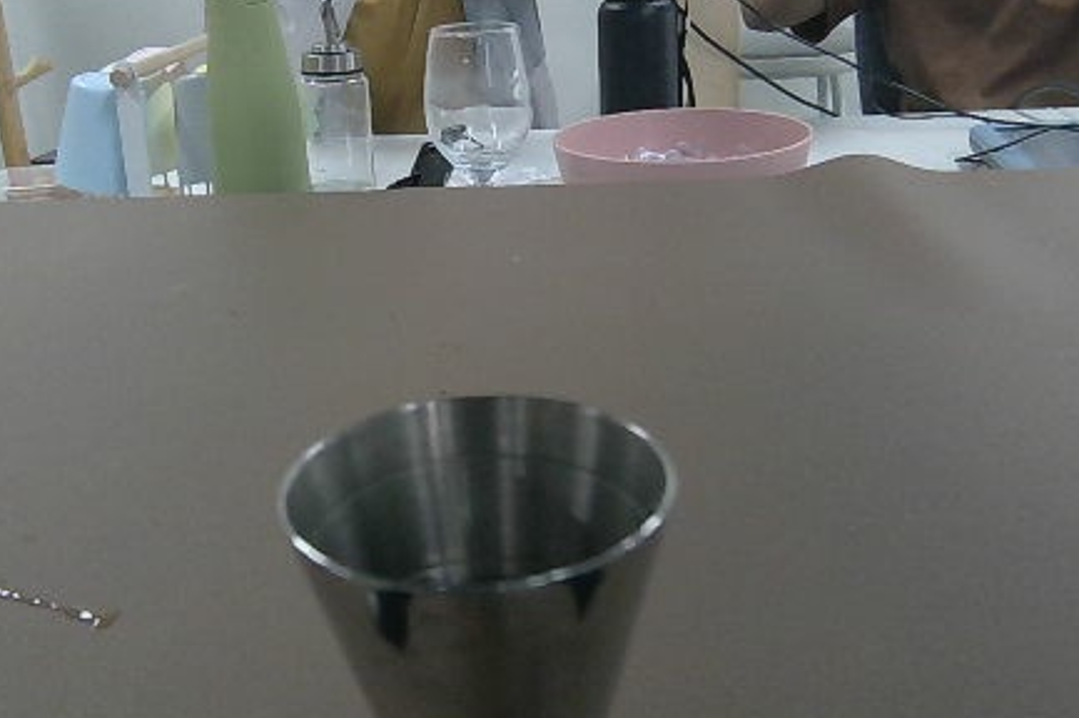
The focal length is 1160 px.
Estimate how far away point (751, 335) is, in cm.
48.1
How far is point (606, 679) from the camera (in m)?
0.14
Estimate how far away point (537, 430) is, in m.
0.16
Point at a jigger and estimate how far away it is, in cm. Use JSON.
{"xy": [474, 534], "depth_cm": 16.1}
